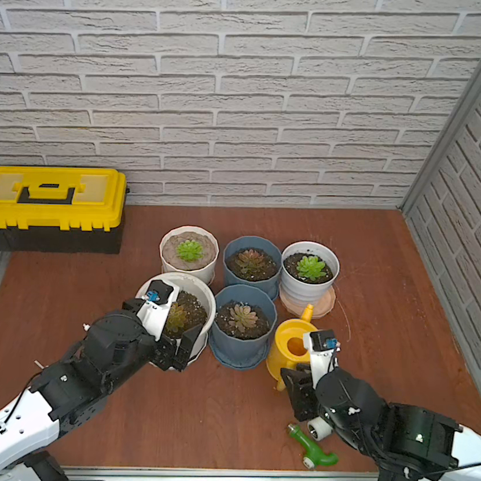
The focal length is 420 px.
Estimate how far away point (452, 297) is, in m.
1.062
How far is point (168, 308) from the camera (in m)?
0.649
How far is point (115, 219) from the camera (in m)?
1.000
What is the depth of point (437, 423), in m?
0.544
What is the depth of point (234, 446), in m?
0.824
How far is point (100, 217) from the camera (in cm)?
99.4
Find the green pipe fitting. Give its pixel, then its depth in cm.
(314, 456), 79.4 cm
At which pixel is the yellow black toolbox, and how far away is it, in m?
(80, 210), 1.022 m
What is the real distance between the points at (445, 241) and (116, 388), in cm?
94.7
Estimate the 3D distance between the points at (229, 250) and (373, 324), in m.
0.384
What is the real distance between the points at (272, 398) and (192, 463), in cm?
20.9
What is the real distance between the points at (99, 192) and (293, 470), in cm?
73.0
